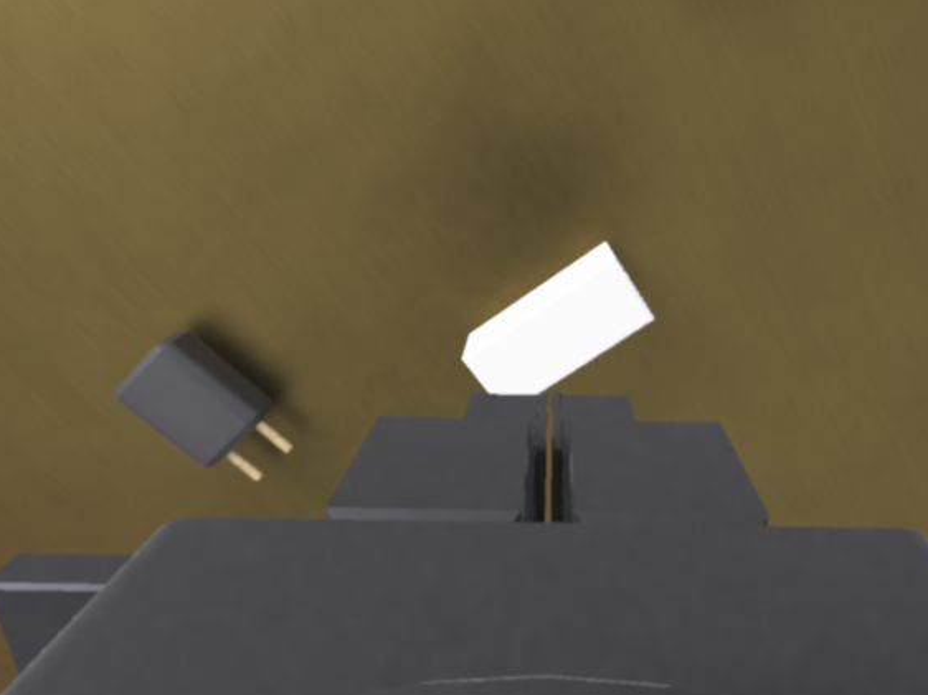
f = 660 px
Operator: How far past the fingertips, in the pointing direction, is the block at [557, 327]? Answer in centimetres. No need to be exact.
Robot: 11 centimeters
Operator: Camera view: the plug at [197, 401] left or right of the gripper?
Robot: left
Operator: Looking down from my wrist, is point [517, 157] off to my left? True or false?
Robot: true
